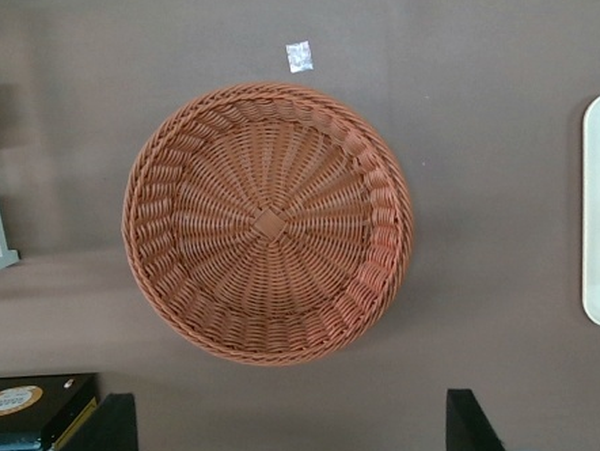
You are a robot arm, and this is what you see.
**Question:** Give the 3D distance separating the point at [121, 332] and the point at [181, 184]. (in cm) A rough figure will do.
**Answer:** 20 centimeters

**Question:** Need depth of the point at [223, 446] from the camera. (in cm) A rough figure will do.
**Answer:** 65 centimeters

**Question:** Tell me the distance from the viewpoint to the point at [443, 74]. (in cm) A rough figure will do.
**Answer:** 55 centimeters

